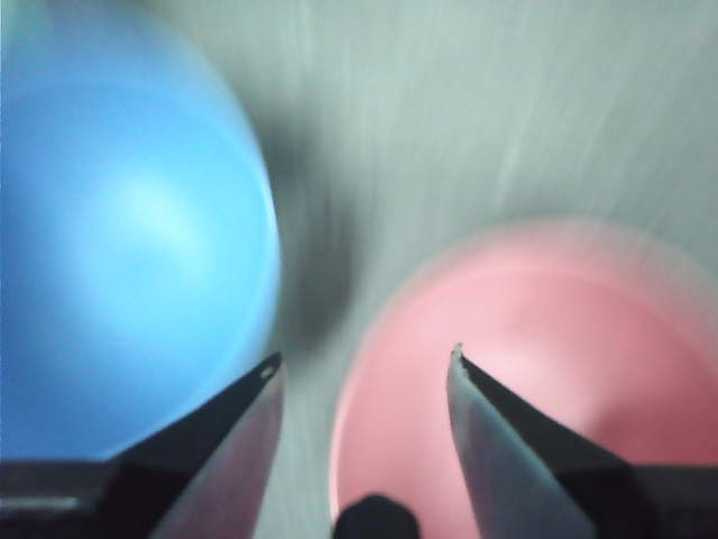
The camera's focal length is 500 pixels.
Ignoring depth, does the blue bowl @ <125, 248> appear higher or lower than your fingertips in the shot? higher
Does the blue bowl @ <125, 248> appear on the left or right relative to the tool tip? left
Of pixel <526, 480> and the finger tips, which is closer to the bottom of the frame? pixel <526, 480>
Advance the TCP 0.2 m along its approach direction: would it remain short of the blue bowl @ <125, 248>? no
